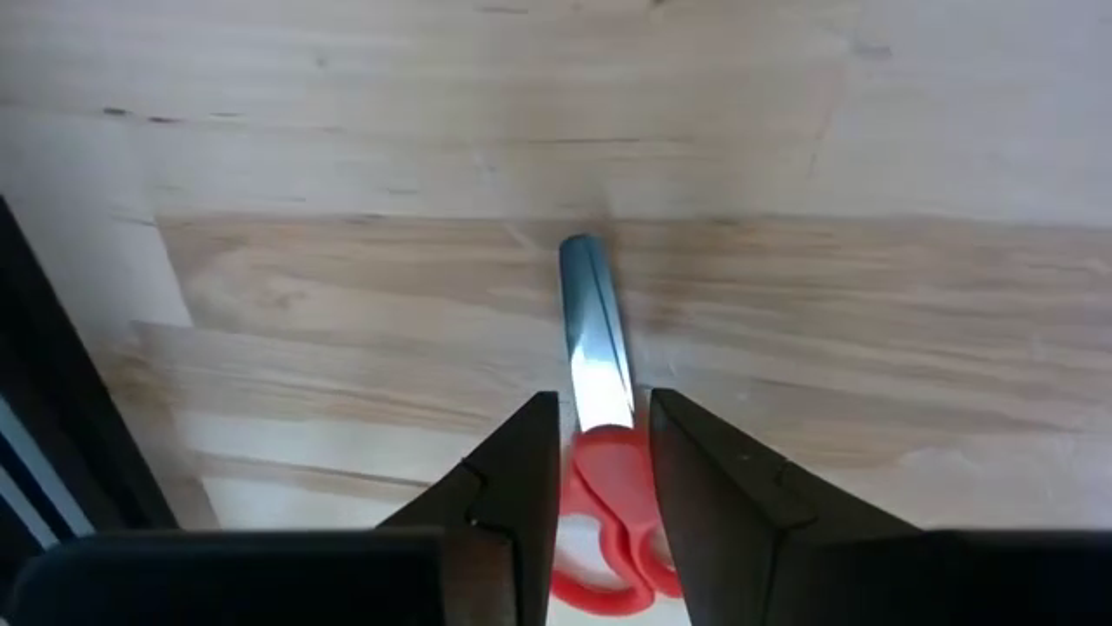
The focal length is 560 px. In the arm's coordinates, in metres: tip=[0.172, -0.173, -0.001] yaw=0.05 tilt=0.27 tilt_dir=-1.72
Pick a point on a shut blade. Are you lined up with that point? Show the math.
Shut blade: at (588, 331)
Spot straight below the gripper: (610, 392)
Offset right in the picture ~ -0.005 m
Offset up in the picture ~ 0.013 m
Picture right, in the arm's axes = (cos(yaw), sin(yaw)) = (cos(0.05), sin(0.05)) = (0.999, 0.050)
Picture up, in the arm's axes = (-sin(yaw), cos(yaw)) = (-0.050, 0.999)
Move = offset right * picture right + offset up * picture up = -0.005 * (0.999, 0.050) + 0.013 * (-0.050, 0.999) = (-0.006, 0.013) m
New position = tip + move = (0.172, -0.173) + (-0.006, 0.013) = (0.166, -0.160) m
Length of the move = sqrt((-0.006)**2 + 0.013**2) = 0.014 m
Lined up (within 0.02 m)? 0.014 < 0.02, so yes
